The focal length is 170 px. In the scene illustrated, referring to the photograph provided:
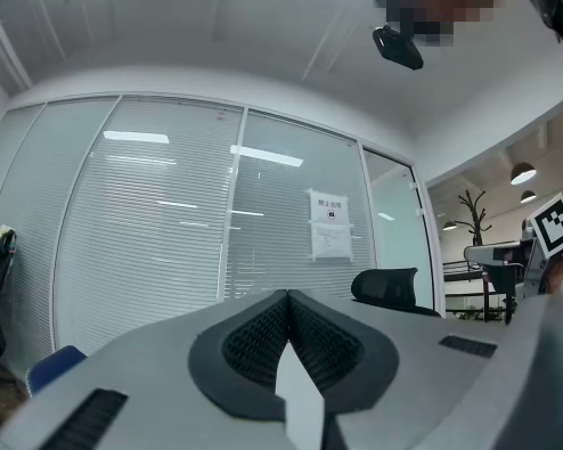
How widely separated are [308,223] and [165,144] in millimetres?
1067

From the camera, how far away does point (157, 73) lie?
38.43 inches

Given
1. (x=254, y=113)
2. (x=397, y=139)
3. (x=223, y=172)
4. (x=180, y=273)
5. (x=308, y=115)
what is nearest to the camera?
(x=180, y=273)

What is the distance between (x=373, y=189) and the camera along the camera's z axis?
4.585ft

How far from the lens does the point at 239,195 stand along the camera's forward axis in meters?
1.004

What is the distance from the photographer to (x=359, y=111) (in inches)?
63.37

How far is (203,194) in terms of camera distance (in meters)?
0.937

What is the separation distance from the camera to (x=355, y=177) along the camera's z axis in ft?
4.379

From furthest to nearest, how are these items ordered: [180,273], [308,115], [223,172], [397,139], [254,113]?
[397,139], [308,115], [254,113], [223,172], [180,273]

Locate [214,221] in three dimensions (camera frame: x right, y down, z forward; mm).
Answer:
(-371, -15, 927)

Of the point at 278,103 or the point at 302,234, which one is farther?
the point at 278,103

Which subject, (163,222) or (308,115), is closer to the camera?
(163,222)

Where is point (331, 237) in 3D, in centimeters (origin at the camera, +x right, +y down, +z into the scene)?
(33.0, 8.7, 112.4)

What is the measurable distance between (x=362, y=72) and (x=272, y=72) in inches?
46.19

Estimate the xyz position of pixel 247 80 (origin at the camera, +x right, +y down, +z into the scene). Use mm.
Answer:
(-318, -1301, 1230)

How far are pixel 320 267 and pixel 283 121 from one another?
45.09 inches

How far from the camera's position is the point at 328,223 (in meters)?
1.142

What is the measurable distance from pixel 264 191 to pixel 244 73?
124.1 centimetres

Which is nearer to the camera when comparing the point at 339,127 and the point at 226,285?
the point at 226,285

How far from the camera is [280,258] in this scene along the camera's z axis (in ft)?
3.283

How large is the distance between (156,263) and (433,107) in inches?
129.90

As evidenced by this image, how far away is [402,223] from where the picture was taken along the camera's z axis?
4.769 feet

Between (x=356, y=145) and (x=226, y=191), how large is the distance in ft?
4.176
